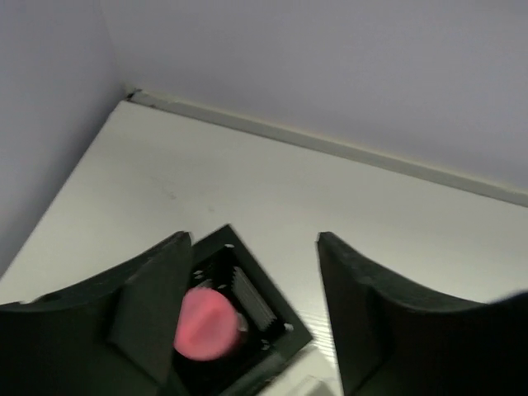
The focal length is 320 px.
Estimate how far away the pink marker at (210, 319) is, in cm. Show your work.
True size ≈ 4.2 cm
Edges: (202, 361), (217, 291)
Size in the image = √((217 - 202)² + (361 - 291)²) = 72 px
Depth = focal length × true size / size in the image = 320 × 4.2 / 72 = 18.7 cm
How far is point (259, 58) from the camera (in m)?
0.420
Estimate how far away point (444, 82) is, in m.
0.389
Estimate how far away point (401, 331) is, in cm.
6.0
